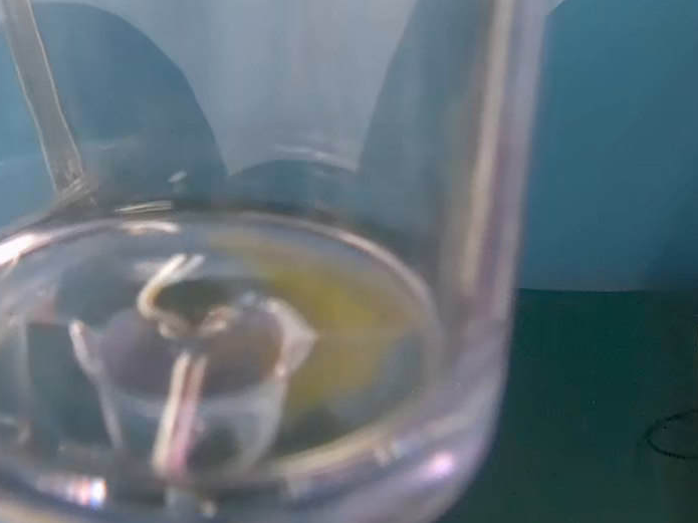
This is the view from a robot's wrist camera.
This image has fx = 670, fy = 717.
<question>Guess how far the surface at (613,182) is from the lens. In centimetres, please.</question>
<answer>71.3 centimetres</answer>
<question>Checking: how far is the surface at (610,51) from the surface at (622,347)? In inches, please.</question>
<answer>9.5 inches</answer>
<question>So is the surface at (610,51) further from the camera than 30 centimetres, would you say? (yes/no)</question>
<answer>yes</answer>
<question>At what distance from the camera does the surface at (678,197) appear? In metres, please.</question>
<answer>0.705 metres</answer>
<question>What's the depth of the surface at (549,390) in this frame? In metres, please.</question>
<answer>0.633 metres</answer>
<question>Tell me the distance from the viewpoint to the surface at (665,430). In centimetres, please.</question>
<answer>59.5 centimetres</answer>
